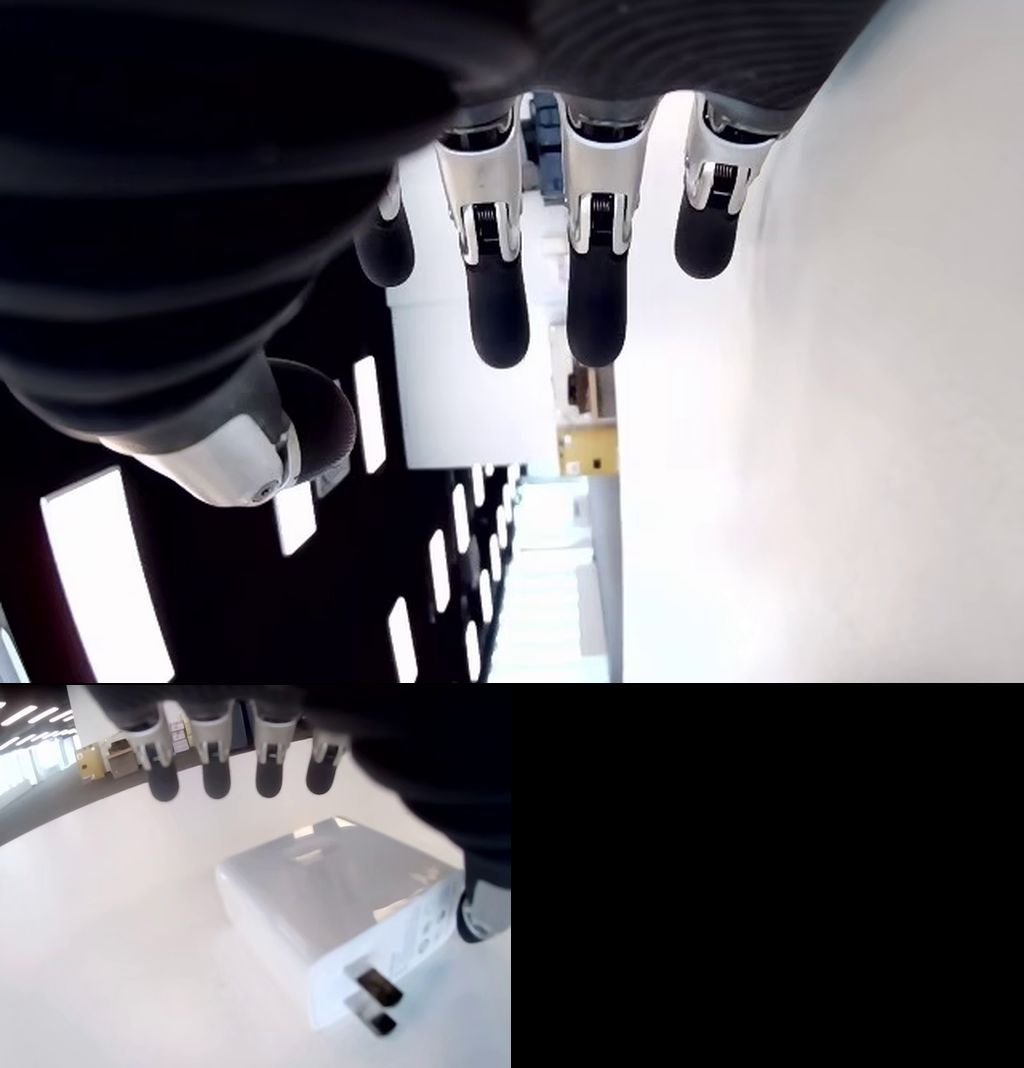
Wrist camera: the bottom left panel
distance from camera to the spot at (x=288, y=1009): 97 mm.
